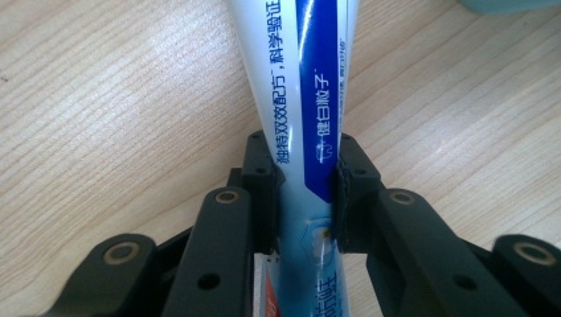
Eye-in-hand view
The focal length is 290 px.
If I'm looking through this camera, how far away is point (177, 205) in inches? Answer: 5.2
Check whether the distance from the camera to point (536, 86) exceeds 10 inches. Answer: no
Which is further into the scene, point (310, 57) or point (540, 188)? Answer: point (540, 188)
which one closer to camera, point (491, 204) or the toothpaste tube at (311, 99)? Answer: toothpaste tube at (311, 99)
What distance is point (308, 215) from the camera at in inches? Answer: 3.4
